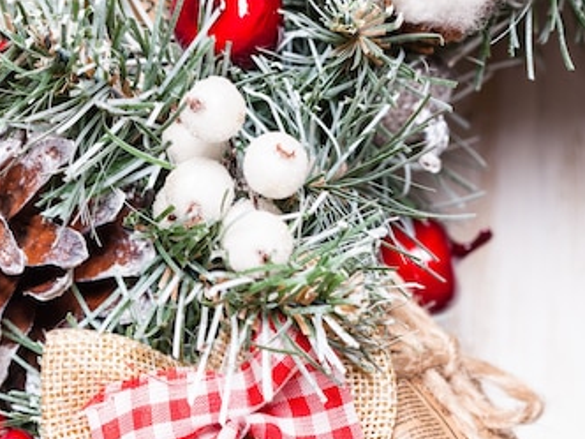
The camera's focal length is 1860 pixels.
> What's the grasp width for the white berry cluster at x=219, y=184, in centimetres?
4.4 centimetres
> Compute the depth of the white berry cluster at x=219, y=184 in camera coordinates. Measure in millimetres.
507 millimetres
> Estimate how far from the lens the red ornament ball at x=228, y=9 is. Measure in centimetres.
52.2 centimetres
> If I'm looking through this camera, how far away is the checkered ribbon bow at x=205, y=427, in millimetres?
509 millimetres
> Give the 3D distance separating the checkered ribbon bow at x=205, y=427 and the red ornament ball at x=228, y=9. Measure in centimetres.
11.8 centimetres
